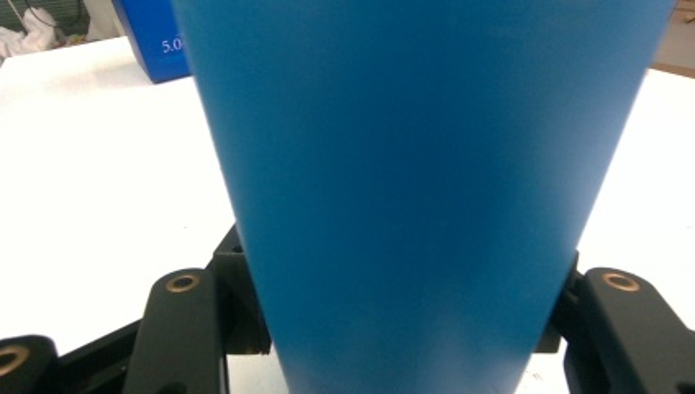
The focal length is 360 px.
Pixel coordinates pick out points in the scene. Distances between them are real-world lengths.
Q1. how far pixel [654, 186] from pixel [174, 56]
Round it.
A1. 50 centimeters.

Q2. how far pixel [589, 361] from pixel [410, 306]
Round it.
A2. 4 centimeters.

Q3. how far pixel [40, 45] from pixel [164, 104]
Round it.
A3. 272 centimeters.

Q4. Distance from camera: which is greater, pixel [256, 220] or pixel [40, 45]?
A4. Pixel [40, 45].

